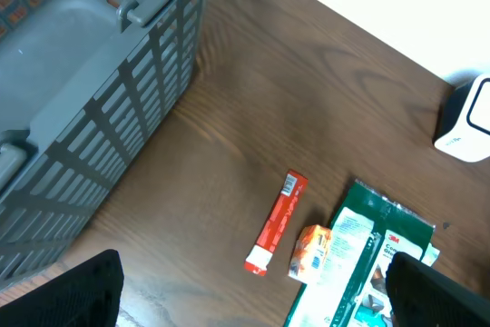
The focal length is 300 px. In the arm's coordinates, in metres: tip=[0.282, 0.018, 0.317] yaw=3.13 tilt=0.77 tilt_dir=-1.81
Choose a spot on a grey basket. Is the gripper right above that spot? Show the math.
Grey basket: pixel (73, 108)
Spot straight below the gripper: (204, 254)
Offset right in the image: about -0.102 m
Offset up in the image: about 0.094 m
Image right, in the arm's axes = (cos(yaw), sin(yaw)) = (cos(3.13), sin(3.13)) = (-1.000, 0.012)
Image up, in the arm's axes = (-sin(yaw), cos(yaw)) = (-0.012, -1.000)
Move = offset right * image right + offset up * image up = -0.102 * (-1.000, 0.012) + 0.094 * (-0.012, -1.000) = (0.101, -0.095) m
Target = tip + move = (0.282, 0.018) + (0.101, -0.095) = (0.383, -0.077) m
Distance to move = sqrt(0.101^2 + (-0.095)^2) = 0.139 m
Lined up (within 0.02 m)? 0.139 >= 0.02, so no
